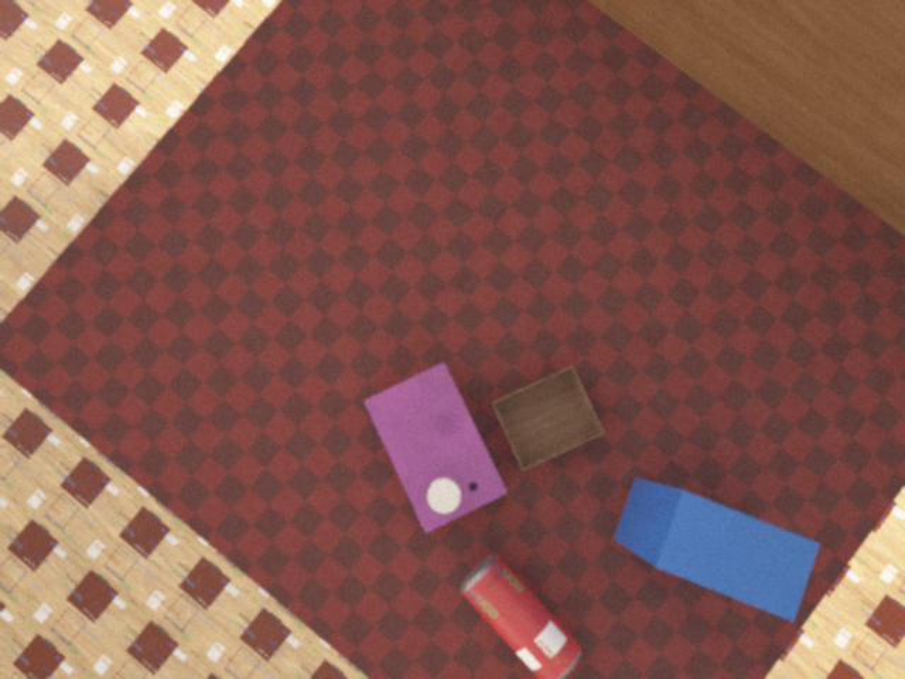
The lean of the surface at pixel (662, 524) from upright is 0 degrees.
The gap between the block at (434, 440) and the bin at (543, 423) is 2.5cm.
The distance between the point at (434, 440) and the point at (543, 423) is 13.2cm.
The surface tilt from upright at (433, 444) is 90 degrees.
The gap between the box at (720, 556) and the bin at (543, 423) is 6.2cm.
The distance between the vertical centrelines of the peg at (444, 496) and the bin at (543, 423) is 13.3cm.
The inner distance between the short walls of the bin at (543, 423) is 9.1cm.
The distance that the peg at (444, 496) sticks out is 4.5cm.
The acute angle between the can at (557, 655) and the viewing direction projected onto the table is 42 degrees.
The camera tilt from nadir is 7 degrees.
